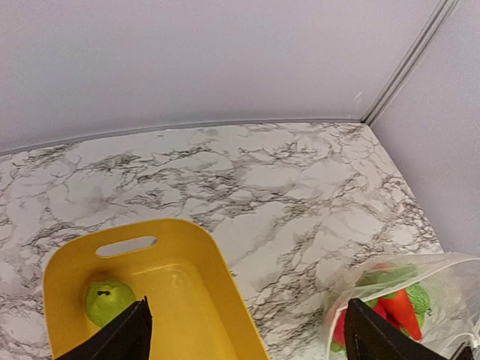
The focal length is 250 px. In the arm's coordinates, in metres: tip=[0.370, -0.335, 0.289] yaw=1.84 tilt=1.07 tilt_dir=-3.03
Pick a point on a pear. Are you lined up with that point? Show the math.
Pear: pixel (107, 300)
Going straight down, the gripper lands at: (195, 333)
Gap right in the picture: about -0.107 m
Gap up in the picture: about 0.021 m
Picture right, in the arm's axes = (cos(yaw), sin(yaw)) = (cos(1.84), sin(1.84)) = (-0.266, 0.964)
Picture up, in the arm's axes = (-sin(yaw), cos(yaw)) = (-0.964, -0.266)
Move = gap right * picture right + gap up * picture up = -0.107 * (-0.266, 0.964) + 0.021 * (-0.964, -0.266) = (0.008, -0.109) m
Goal = tip + move = (0.370, -0.335) + (0.008, -0.109) = (0.378, -0.444) m
Length of the move = sqrt(0.008^2 + (-0.109)^2) = 0.109 m
Lined up (within 0.02 m)? 0.109 >= 0.02, so no
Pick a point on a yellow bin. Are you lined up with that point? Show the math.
Yellow bin: pixel (217, 255)
Going straight down, the gripper lands at: (195, 333)
Gap right in the picture: about 0.013 m
Gap up in the picture: about 0.086 m
Picture right, in the arm's axes = (cos(yaw), sin(yaw)) = (cos(1.84), sin(1.84)) = (-0.266, 0.964)
Picture up, in the arm's axes = (-sin(yaw), cos(yaw)) = (-0.964, -0.266)
Move = gap right * picture right + gap up * picture up = 0.013 * (-0.266, 0.964) + 0.086 * (-0.964, -0.266) = (-0.086, -0.010) m
Goal = tip + move = (0.370, -0.335) + (-0.086, -0.010) = (0.284, -0.345) m
Length of the move = sqrt((-0.086)^2 + (-0.010)^2) = 0.087 m
Lined up (within 0.02 m)? 0.087 >= 0.02, so no
